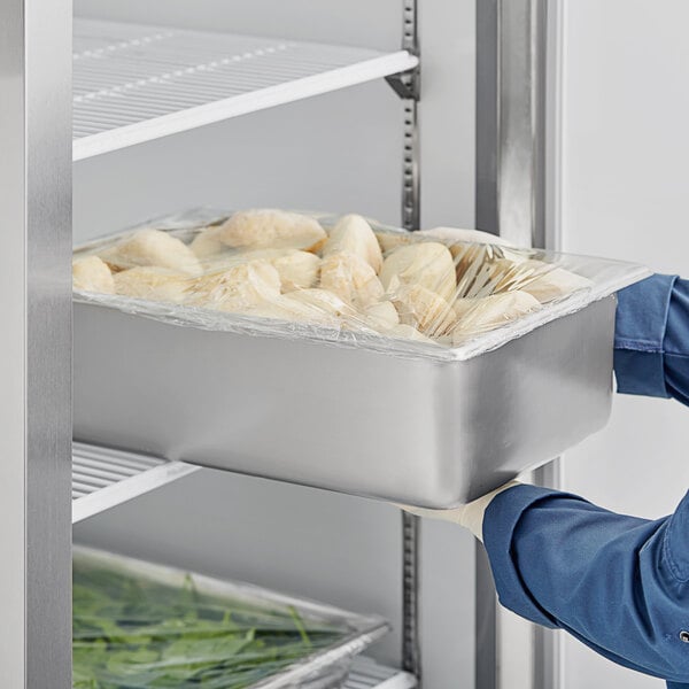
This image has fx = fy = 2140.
Input: teleop here, will the blue shirt cuff at (502, 549) fit between the pads at 0.07m open? Return JSON.
Output: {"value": false}
Input: How long would a straight line from the food pan at (349, 395) to the pale food item at (280, 260) be in metres? Round it. Return JSON.
Output: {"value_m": 0.3}
Input: How long is the food pan at (349, 395) in metres? Round it. Return JSON.
Output: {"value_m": 0.5}
Input: how far away is the pale food item at (280, 260) from the camera in this shot
In metres, please. Round it. Return JSON.
Output: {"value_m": 2.3}
